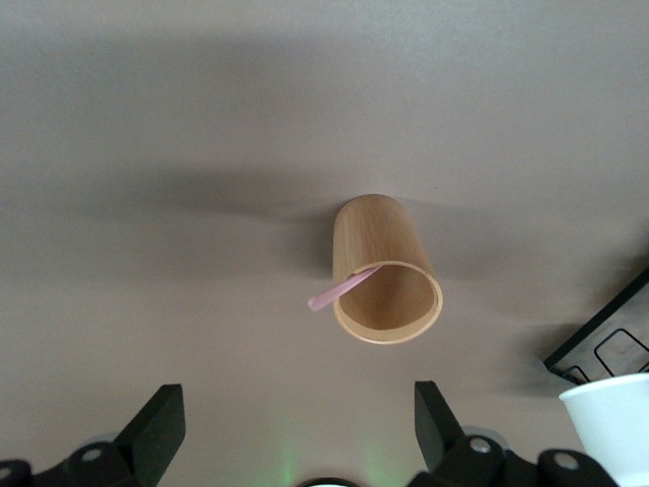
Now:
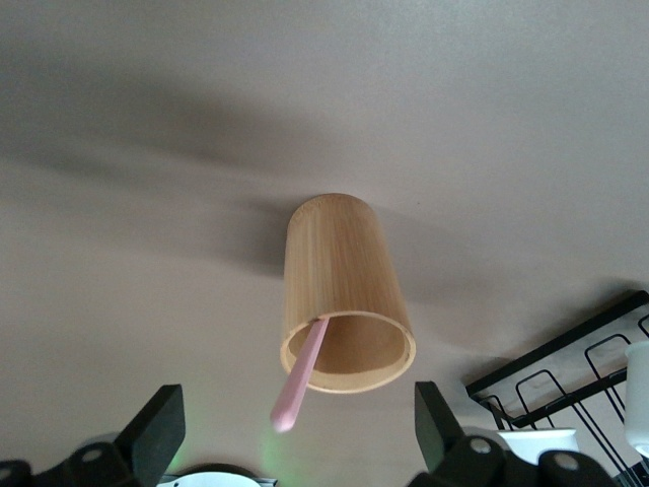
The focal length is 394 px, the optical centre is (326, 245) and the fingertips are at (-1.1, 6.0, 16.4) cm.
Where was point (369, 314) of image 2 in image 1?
[391, 262]
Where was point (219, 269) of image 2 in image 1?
[287, 279]
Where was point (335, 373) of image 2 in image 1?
[384, 329]
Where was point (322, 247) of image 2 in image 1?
[356, 230]
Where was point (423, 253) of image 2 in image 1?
[453, 231]
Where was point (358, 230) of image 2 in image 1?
[382, 213]
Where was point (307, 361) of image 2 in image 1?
[341, 289]
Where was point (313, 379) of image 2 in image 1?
[364, 333]
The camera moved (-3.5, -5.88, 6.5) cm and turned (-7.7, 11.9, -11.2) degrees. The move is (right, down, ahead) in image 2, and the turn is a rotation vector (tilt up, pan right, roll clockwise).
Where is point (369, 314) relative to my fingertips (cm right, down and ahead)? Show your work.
Match in image 1: (391, 262)
Lens distortion: small
Corrected for the turn = (391, 262) rotated by (7.7, -11.9, 11.2) degrees = (310, 213)
Parallax in y = 213 - 314 = -101 px
Pixels from centre = 213 - 245 = -32 px
Depth = (focal length × move down - pixels from centre × move ahead) / parallax = (394 × (-5.88) - (-32) × 6.5) / (-101) = (-2316.72 - (-208)) / (-101) = -2108.72 / (-101) = 20.9 cm
Right of the camera = (x - centre x) × depth / focal length = (369 - 326) × 20.9 / 394 = 2.3 cm
Down from the camera = (y - centre y) × depth / focal length = (314 - 245) × 20.9 / 394 = 3.7 cm
From the fingertips = (right, down, depth) - fingertips = (2.3, 3.7, 20.9) - (-1.1, 6.0, 16.4) = (3.4, -2.3, 4.5) cm
Is that point where the fingertips would close? no
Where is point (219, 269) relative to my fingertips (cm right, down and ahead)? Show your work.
Match in image 1: (287, 279)
Lens distortion: small
Corrected for the turn = (287, 279) rotated by (7.7, -11.9, 11.2) degrees = (201, 210)
Parallax in y = 210 - 269 = -59 px
Pixels from centre = 210 - 245 = -35 px
Depth = (focal length × move down - pixels from centre × move ahead) / parallax = (394 × (-5.88) - (-35) × 6.5) / (-59) = (-2316.72 - (-227.5)) / (-59) = -2089.22 / (-59) = 35.4 cm
Right of the camera = (x - centre x) × depth / focal length = (219 - 326) × 35.4 / 394 = -9.6 cm
Down from the camera = (y - centre y) × depth / focal length = (269 - 245) × 35.4 / 394 = 2.2 cm
From the fingertips = (right, down, depth) - fingertips = (-9.6, 2.2, 35.4) - (-1.1, 6.0, 16.4) = (-8.5, -3.8, 19.0) cm
Is that point where the fingertips would close? no
